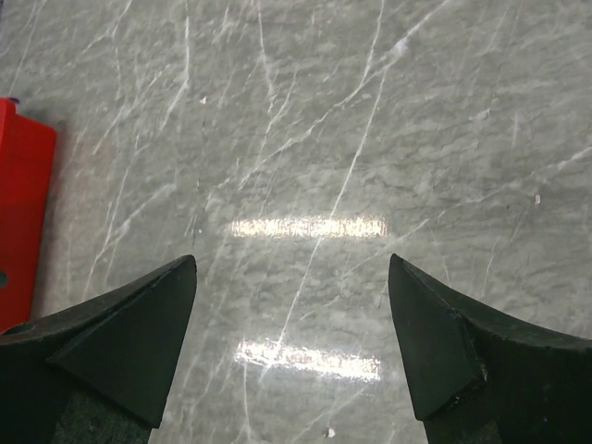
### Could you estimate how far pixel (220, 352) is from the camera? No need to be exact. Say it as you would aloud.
Fifteen inches.

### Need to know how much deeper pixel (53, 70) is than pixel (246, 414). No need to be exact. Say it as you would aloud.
Nine inches.

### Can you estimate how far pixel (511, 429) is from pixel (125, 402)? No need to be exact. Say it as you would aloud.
Three inches.

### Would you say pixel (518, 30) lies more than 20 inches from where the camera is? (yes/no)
No.

